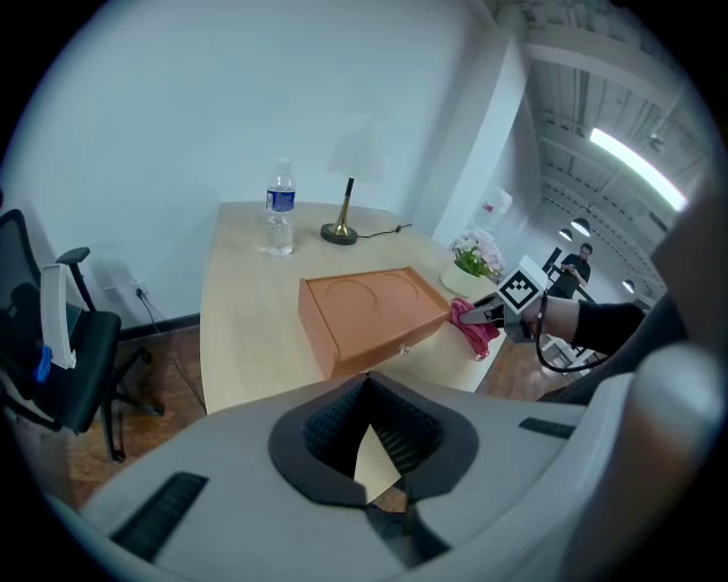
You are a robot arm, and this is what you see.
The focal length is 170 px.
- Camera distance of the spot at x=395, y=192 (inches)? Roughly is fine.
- 43 inches
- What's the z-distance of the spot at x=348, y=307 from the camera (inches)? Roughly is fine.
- 10 inches
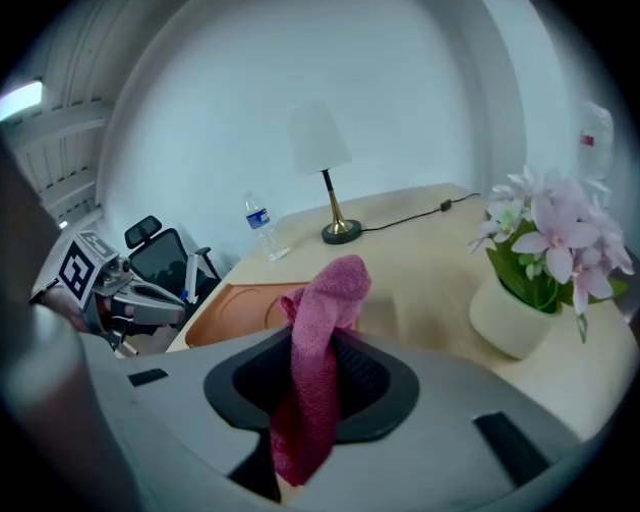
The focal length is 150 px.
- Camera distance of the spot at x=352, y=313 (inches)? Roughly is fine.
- 4 inches
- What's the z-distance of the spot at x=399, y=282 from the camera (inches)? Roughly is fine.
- 11 inches
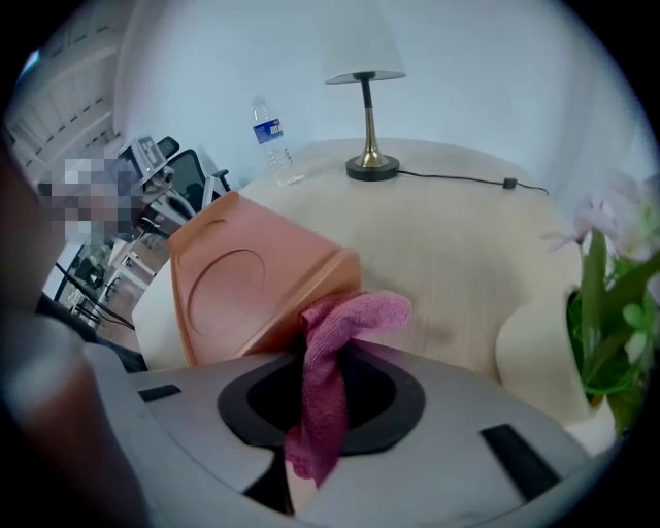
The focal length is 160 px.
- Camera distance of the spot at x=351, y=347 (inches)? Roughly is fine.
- 3 inches
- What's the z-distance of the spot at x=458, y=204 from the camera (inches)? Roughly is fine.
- 9 inches
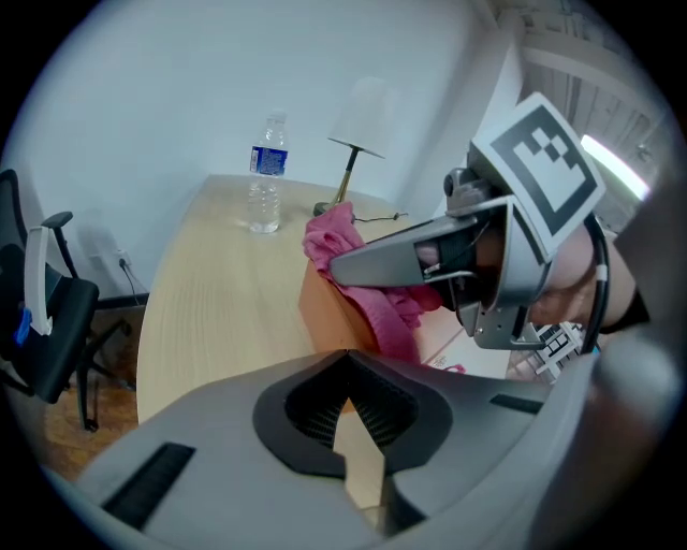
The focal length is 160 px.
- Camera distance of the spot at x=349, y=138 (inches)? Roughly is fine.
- 12 inches
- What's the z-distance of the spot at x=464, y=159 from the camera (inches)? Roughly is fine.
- 32 inches
